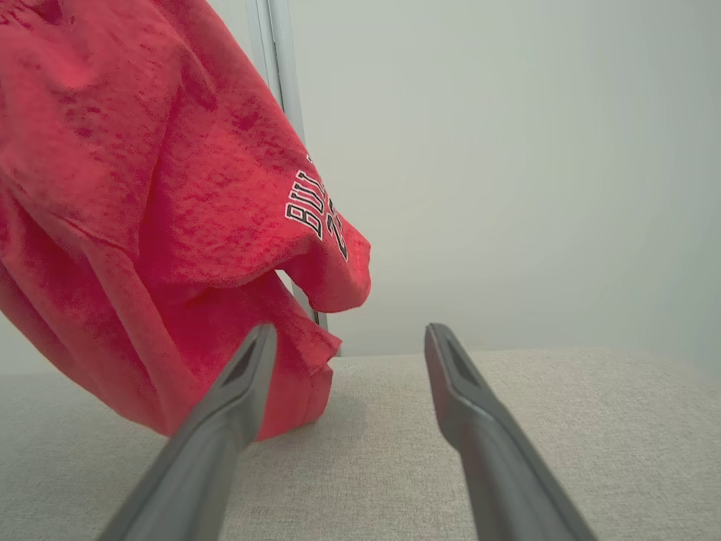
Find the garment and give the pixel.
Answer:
(111, 225)

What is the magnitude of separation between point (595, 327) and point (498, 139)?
0.43 meters

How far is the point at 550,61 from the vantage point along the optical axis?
65.4 centimetres

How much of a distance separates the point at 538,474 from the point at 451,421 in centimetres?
2.2

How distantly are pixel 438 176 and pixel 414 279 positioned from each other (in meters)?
0.21

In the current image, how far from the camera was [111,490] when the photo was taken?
0.858 ft

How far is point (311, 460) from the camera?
0.920ft

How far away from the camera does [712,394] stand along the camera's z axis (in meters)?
0.34

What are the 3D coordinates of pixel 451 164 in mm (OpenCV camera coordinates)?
(166, -193, 708)

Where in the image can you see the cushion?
(545,448)

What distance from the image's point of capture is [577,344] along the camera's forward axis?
0.78m

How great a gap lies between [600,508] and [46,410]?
532mm

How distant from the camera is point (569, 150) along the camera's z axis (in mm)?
688

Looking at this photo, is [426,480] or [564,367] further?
[564,367]

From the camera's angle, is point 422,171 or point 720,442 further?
point 422,171

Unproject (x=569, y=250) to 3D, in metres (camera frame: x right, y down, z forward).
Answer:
(0.403, -0.037, 0.734)

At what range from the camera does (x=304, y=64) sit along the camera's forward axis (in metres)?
0.68

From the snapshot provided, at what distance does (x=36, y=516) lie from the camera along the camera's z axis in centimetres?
24.2

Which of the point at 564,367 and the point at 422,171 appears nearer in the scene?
the point at 564,367
